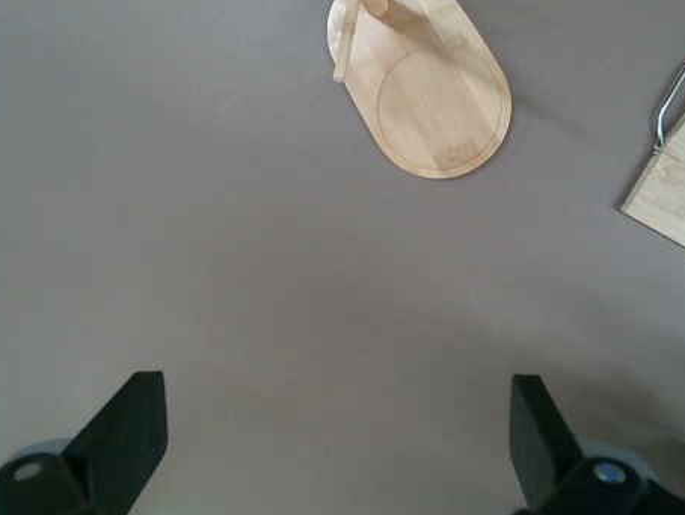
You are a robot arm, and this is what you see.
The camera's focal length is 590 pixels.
<question>How far ahead of the fingertips, in the direction they point, is the board at [427, 88]? Use millimetres. Leave out the unit.</question>
<answer>411</answer>
<question>How should I move — left/right, up/down — so the gripper aims at the board at [427, 88]? Use millimetres. Leave out the unit. Count right and down as positive.</question>
<answer>61, -121</answer>
